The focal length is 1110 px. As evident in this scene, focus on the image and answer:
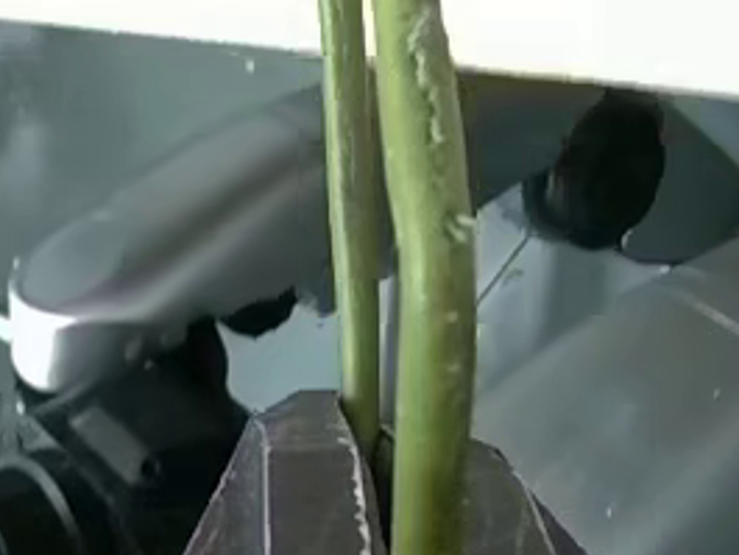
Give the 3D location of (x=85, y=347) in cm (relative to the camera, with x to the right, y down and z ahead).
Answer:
(-12.5, 3.0, 47.4)

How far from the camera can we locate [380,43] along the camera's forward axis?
2.53 inches

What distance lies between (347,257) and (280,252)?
1.381 ft

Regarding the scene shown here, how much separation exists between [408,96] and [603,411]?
0.951 feet

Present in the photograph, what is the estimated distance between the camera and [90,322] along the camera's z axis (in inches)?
18.63

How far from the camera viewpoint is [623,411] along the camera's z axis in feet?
1.111

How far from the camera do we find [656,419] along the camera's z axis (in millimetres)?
337

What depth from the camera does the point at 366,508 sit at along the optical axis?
7.0 centimetres

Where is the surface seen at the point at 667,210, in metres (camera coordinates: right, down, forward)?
(0.185, -0.041, 0.708)

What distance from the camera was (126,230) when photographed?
49.4cm

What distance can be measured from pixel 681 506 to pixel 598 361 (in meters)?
0.053

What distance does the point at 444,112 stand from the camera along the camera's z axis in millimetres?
62

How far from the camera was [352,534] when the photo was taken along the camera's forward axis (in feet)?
0.223

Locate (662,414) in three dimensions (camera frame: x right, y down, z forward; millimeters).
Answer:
(88, 42, 338)

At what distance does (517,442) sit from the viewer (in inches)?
13.15

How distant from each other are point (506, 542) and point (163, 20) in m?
0.159

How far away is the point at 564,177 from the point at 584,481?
0.345 m
